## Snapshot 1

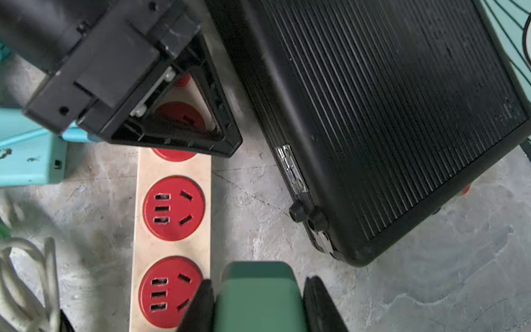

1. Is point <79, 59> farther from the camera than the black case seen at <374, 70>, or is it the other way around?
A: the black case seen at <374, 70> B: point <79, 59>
A
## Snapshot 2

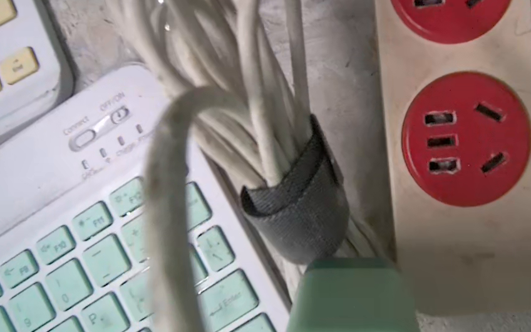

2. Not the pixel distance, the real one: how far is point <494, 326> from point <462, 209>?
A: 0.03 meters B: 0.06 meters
B
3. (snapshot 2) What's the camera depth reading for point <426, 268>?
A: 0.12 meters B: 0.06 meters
A
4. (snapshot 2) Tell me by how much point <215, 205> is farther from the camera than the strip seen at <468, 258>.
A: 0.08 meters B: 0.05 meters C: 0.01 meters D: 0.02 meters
B
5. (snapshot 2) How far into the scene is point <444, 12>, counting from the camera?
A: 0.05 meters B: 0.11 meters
B
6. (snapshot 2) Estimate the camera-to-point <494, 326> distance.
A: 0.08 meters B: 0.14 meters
B
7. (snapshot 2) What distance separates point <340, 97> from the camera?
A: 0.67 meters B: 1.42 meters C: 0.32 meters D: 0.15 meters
D
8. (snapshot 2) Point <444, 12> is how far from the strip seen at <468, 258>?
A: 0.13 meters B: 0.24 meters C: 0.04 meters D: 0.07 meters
D
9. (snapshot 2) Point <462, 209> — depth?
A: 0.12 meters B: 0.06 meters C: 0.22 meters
A
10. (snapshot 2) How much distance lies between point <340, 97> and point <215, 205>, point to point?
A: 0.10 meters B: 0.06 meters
B
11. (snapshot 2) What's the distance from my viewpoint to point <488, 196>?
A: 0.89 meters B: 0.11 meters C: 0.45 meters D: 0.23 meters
B
